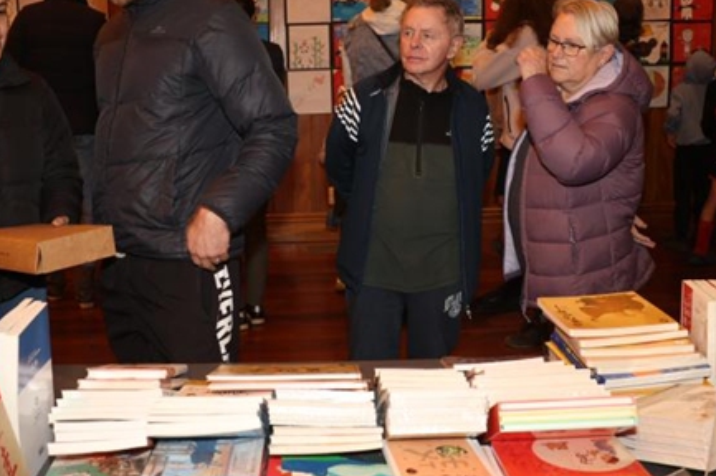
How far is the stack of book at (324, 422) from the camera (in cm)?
165.9
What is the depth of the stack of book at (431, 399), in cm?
167.8
